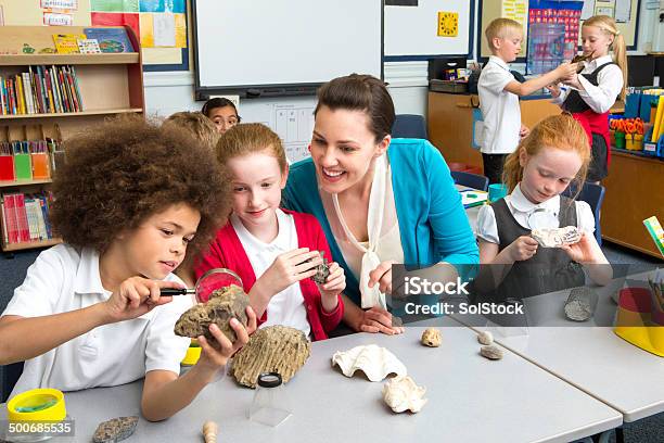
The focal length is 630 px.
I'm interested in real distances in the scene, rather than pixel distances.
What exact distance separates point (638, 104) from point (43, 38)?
14.0 feet

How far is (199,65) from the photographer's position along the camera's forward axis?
5043 mm

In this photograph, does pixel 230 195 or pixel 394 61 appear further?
pixel 394 61

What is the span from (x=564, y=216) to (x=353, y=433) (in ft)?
4.37

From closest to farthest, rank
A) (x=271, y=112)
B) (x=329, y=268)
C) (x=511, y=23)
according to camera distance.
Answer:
(x=329, y=268), (x=511, y=23), (x=271, y=112)

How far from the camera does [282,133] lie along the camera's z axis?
219 inches

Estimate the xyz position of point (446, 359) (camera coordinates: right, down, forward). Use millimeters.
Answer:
(269, 325, 1491)

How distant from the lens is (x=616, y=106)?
5367mm

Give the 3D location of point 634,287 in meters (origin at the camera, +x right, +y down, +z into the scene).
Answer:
(0.77, 0.17, 1.62)

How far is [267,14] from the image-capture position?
5254 millimetres

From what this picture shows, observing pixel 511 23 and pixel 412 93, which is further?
pixel 412 93

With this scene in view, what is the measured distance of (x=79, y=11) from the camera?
4.68 metres

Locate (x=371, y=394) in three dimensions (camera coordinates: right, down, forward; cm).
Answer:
(8, 36, 132)

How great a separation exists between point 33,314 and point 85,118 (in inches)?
160

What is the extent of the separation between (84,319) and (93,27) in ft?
13.4

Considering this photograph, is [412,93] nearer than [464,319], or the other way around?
[464,319]

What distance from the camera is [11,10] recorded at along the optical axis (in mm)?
4480

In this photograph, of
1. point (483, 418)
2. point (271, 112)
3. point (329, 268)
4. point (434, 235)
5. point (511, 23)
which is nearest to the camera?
point (483, 418)

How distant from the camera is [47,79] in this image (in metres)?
4.56

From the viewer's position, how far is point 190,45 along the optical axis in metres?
5.02

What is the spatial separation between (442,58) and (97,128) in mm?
5228

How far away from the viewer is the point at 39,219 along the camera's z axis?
466cm

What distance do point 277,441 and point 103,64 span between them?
437 cm
